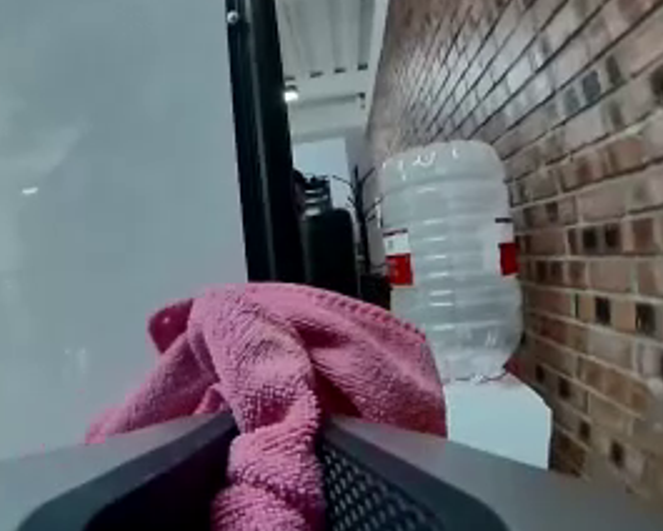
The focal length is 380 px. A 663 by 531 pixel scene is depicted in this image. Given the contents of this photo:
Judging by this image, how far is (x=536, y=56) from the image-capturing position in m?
0.631

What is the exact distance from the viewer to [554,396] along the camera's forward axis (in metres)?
0.786

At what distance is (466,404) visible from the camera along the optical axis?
2.160ft

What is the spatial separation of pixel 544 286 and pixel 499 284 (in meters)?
0.203

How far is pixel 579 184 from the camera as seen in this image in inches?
23.77

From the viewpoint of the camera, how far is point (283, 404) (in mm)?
97

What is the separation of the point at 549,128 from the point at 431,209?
28.7 centimetres

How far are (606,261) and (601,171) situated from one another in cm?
14.5

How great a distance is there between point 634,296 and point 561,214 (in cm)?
22.7

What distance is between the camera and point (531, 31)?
61.9 centimetres

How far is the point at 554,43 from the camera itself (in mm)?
564

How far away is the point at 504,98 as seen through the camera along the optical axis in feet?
2.663

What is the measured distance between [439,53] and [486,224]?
82.7cm

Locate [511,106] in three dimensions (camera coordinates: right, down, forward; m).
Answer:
(0.414, -0.349, 0.784)

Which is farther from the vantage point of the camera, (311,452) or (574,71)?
(574,71)

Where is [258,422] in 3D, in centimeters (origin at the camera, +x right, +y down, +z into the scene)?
(-1.8, 4.1, 9.5)

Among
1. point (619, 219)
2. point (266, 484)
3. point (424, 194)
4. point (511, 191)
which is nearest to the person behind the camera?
point (266, 484)

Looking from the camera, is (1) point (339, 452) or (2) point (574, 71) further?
(2) point (574, 71)

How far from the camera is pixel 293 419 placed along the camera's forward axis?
0.311ft

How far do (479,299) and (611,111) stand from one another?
37.6cm

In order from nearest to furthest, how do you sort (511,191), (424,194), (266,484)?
1. (266,484)
2. (424,194)
3. (511,191)

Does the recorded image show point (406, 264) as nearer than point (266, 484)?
No

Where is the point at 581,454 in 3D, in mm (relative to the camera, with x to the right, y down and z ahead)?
(505, 381, 669)
